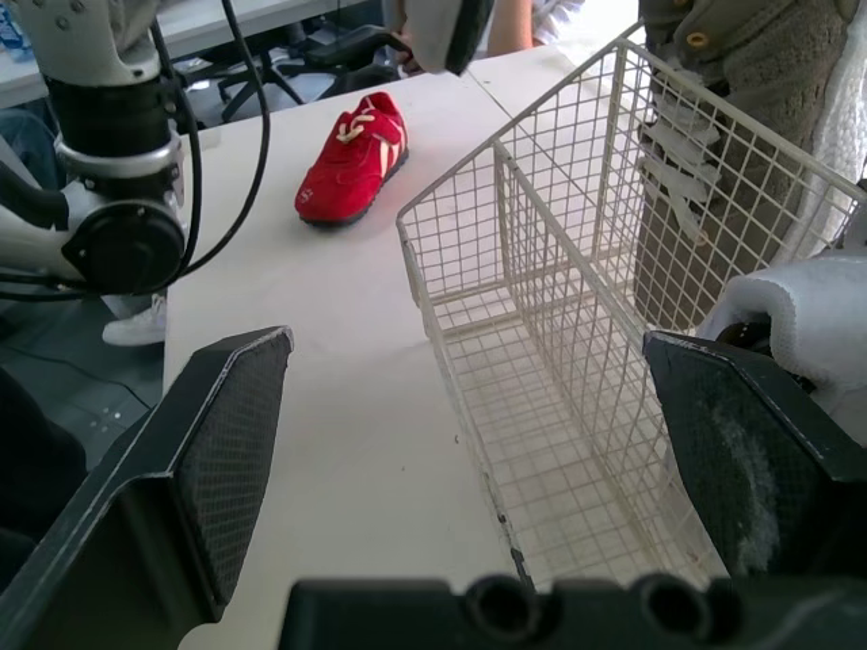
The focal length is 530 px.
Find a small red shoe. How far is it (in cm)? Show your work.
Position in the image: (366, 149)
Edge pixels: (326, 143), (382, 185)
Apparent size = √((382 - 326)² + (185 - 143)²) = 70 px
Actual size ≈ 7.0 cm
Depth = focal length · actual size / apparent size = 530 · 7.0 / 70 = 53.0 cm
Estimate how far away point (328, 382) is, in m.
0.373
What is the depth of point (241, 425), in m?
0.075
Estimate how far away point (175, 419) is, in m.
0.064
